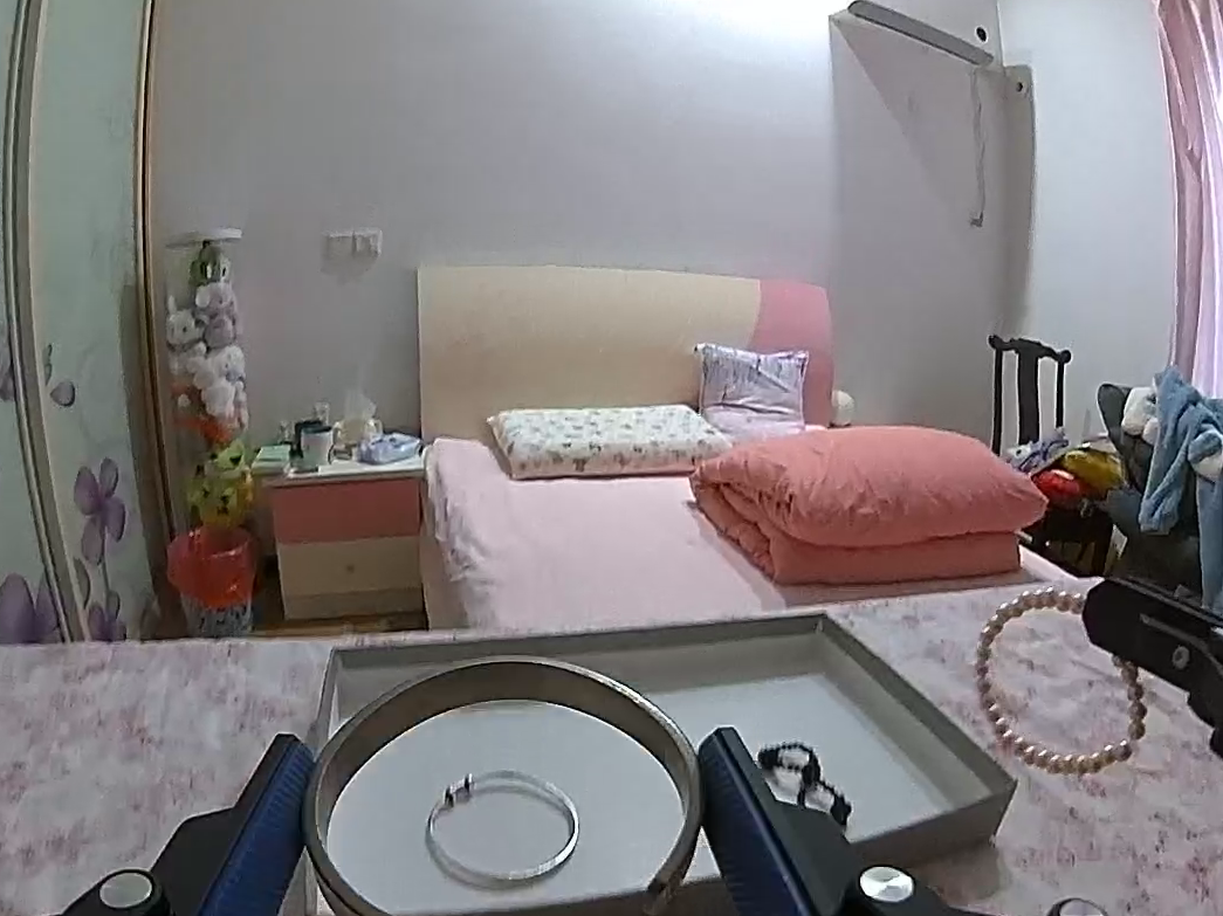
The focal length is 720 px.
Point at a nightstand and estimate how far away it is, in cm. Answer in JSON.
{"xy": [343, 525], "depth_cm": 205.1}
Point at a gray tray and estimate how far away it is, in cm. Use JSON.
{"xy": [928, 794], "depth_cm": 32.4}
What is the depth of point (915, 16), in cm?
189.3
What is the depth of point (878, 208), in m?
2.33
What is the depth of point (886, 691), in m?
0.39
